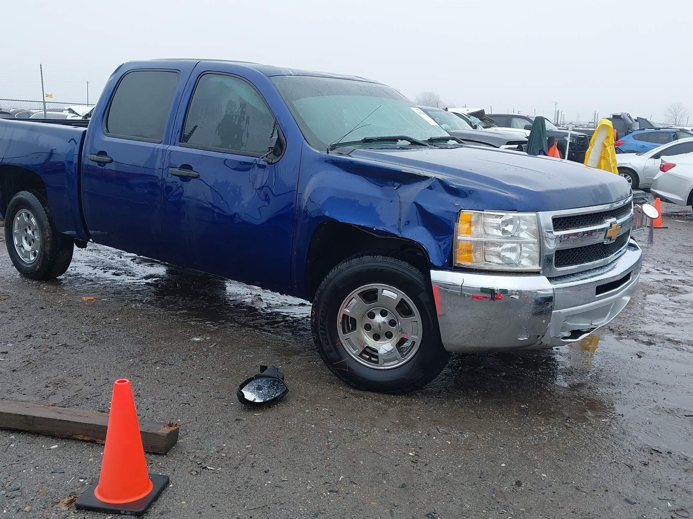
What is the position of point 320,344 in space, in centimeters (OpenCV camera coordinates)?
(-15, 51, 413)

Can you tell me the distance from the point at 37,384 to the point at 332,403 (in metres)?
1.77

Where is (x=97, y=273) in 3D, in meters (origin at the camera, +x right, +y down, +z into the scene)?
(-2.54, 0.14, 6.94)

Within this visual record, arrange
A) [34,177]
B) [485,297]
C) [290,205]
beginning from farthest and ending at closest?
1. [34,177]
2. [290,205]
3. [485,297]

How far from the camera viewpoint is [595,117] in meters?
33.5

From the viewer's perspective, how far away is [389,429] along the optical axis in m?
3.65

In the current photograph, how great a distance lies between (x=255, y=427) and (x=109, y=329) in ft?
6.73

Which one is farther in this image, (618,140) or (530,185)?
(618,140)

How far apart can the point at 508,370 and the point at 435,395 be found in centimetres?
73

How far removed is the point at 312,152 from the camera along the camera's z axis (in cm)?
418

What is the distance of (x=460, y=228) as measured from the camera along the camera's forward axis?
363 centimetres

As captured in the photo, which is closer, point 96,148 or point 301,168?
point 301,168

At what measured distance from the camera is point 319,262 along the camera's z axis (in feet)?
14.2

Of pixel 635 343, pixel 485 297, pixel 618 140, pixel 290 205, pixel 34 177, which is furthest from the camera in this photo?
pixel 618 140

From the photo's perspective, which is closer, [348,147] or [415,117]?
[348,147]

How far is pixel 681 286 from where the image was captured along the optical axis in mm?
7203

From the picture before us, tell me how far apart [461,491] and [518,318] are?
96 centimetres

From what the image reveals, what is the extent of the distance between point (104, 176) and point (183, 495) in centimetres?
305

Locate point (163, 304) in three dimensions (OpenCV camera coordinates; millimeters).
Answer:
(-1577, 391, 5864)

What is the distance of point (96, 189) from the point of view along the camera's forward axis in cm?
536

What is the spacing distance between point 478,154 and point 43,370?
3133 mm

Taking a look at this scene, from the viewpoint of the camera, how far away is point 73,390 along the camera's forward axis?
402 centimetres

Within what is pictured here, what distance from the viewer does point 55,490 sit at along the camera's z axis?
9.80 feet
